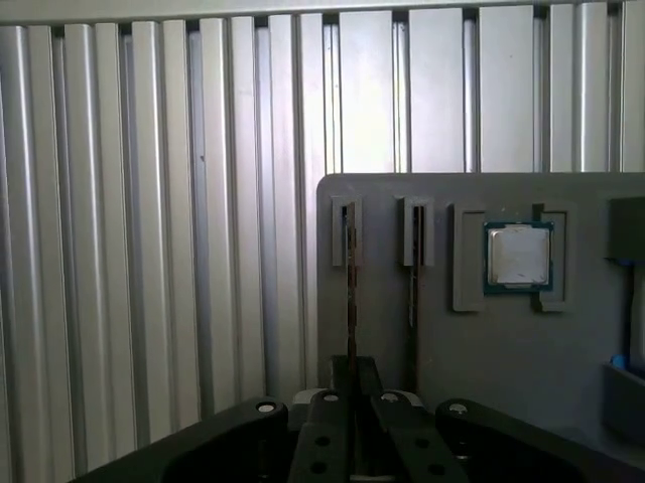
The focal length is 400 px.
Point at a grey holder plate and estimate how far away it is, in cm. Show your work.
Pixel: (525, 354)
Opposite edges: (318, 319), (622, 319)
Size in the image = 622 − 318 = 304 px
True size ≈ 16.8 cm
Depth = focal length × true size ÷ size in the image = 400 × 16.8 ÷ 304 = 22.1 cm
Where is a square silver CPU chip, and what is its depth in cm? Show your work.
Pixel: (518, 247)
Opposite edges: (518, 223), (518, 290)
Size in the image = 290 − 223 = 67 px
True size ≈ 3.5 cm
Depth = focal length × true size ÷ size in the image = 400 × 3.5 ÷ 67 = 20.9 cm
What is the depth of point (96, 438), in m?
0.239
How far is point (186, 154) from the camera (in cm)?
22.9
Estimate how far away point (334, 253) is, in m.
0.215
